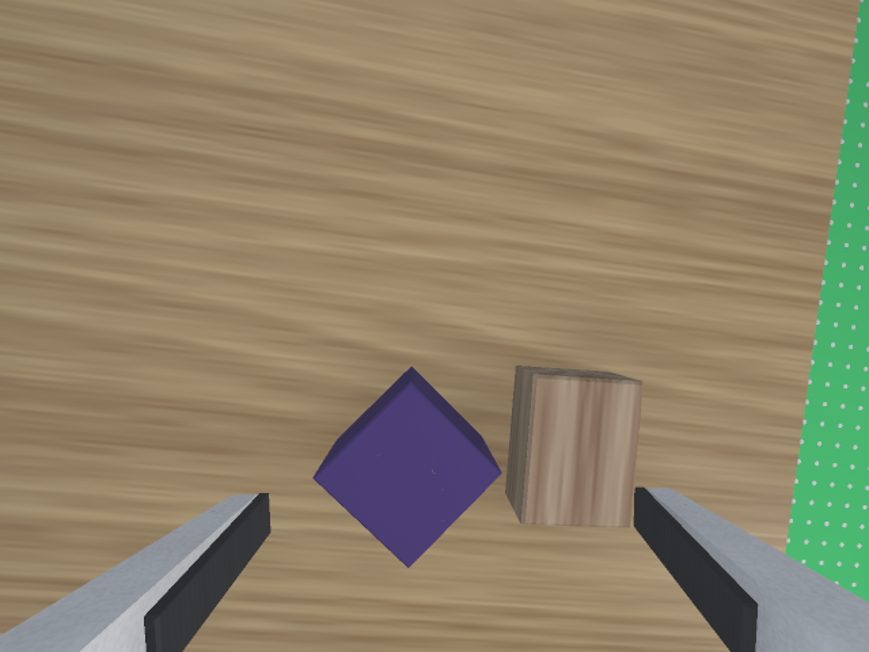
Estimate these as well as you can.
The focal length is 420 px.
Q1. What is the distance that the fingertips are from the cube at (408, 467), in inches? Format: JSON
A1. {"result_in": 1.5}

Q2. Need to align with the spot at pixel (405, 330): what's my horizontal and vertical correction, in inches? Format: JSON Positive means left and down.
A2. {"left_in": 0.8, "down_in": -1.3}

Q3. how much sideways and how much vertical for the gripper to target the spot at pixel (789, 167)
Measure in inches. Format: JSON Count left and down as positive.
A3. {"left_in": -6.0, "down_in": -4.1}

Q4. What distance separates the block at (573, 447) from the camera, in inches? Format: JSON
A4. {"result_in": 6.0}

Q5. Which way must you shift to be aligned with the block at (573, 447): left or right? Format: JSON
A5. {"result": "right"}

